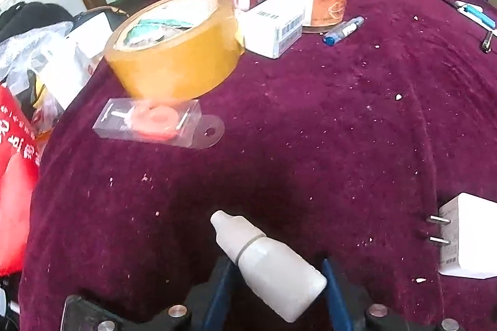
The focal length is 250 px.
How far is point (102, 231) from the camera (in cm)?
13.1
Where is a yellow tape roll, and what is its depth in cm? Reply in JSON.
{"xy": [172, 53], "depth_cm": 13.1}
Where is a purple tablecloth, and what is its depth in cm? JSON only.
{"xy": [330, 134], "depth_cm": 15.4}
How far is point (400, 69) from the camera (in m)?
0.180
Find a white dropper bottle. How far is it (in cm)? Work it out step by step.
Position in the image: (273, 268)
Opposite edges: (244, 281), (277, 240)
Apparent span = √((277 − 244)² + (281 − 240)²) = 53 px
Physical span ≈ 2.3 cm
Distance = focal length × physical span ÷ apparent span = 250 × 2.3 ÷ 53 = 10.8 cm
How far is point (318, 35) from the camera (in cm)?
19.5
